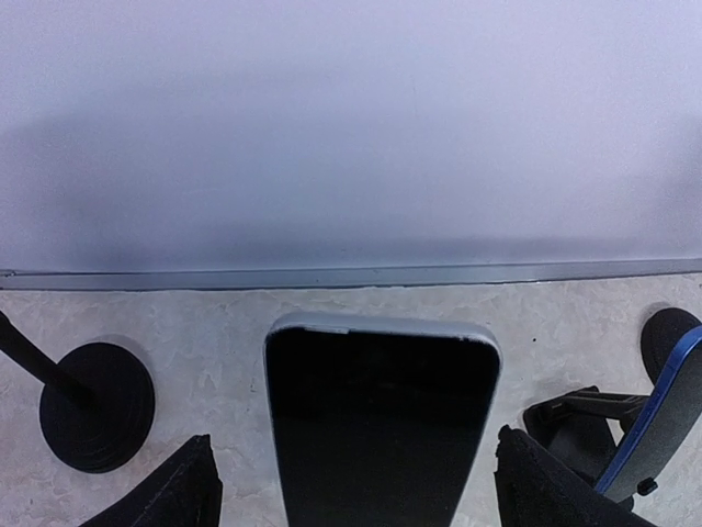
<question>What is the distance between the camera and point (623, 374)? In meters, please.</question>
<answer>Roughly 0.283 m.</answer>
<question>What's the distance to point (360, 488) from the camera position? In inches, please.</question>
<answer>Roughly 5.0 in.</answer>
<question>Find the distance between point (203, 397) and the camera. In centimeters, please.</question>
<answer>Roughly 27.4 cm.</answer>
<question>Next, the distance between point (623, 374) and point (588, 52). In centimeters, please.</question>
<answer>Roughly 27.2 cm.</answer>
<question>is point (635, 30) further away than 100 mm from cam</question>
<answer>Yep.</answer>
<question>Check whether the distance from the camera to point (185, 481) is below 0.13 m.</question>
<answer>Yep.</answer>
